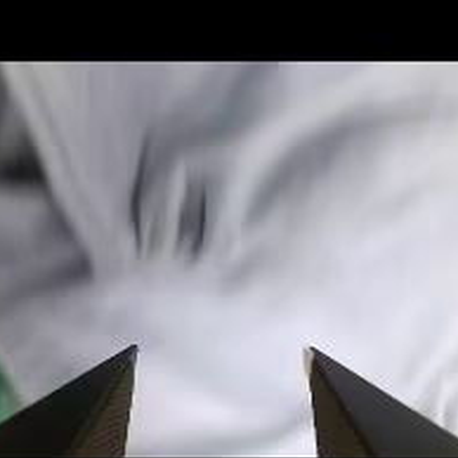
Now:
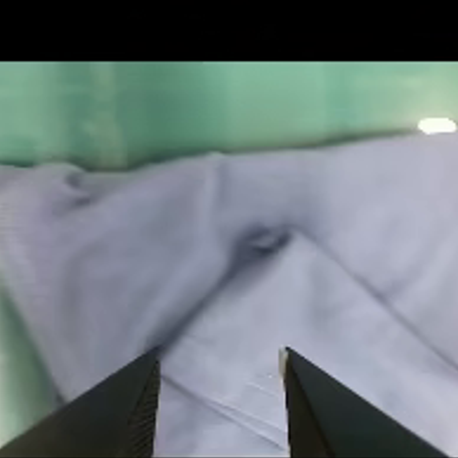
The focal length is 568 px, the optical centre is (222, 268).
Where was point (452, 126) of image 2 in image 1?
out of view
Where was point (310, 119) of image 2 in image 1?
out of view
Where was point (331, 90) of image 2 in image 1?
out of view
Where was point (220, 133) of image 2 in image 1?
out of view
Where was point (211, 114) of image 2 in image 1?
out of view
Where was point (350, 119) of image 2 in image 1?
out of view
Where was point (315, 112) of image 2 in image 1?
out of view
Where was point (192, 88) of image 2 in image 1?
out of view
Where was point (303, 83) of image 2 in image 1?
out of view
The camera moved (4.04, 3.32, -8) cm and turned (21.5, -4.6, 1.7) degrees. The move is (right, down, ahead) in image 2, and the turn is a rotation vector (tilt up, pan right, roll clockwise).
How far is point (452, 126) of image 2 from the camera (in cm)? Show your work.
Same point in image 1: out of view, so can't triangulate
Depth by eye ≈ 31.7 cm
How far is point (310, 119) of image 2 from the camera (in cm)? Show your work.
Same point in image 1: out of view, so can't triangulate
Depth by eye ≈ 28.8 cm
